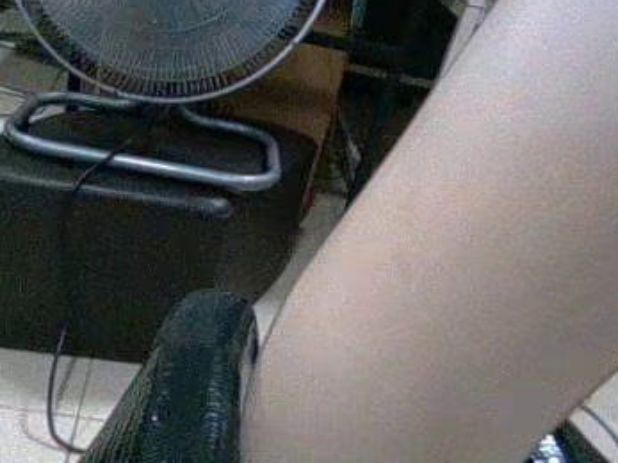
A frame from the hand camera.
* **lens-to-surface at (x=294, y=394) distance:** 6 centimetres
* **the surface at (x=294, y=394) → the surface at (x=182, y=38) length:** 92 centimetres
* **farther one between the surface at (x=182, y=38) and the surface at (x=319, y=351):** the surface at (x=182, y=38)
* **the surface at (x=34, y=235) depth estimate:** 93 centimetres
* **the surface at (x=31, y=141) range from camera:** 93 centimetres
* **depth of the surface at (x=123, y=40):** 93 centimetres
* **Distance (the surface at (x=319, y=351), the surface at (x=73, y=348)):** 105 centimetres
